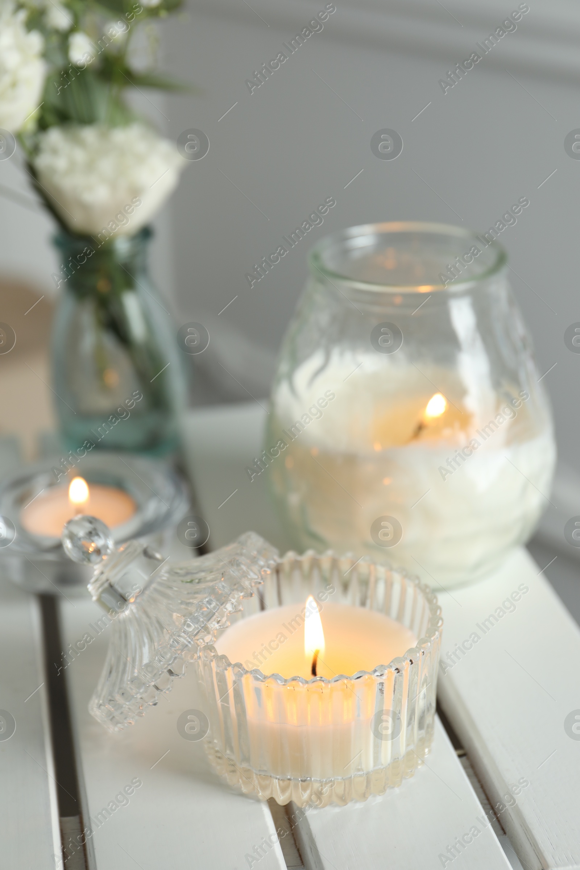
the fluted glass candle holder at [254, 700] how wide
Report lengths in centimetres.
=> ~7.6 cm
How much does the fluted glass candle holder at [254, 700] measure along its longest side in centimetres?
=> ~13.2 cm
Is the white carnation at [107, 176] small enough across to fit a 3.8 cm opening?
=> no
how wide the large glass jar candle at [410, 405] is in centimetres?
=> ~10.3 cm
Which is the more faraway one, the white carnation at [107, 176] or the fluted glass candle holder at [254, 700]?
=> the white carnation
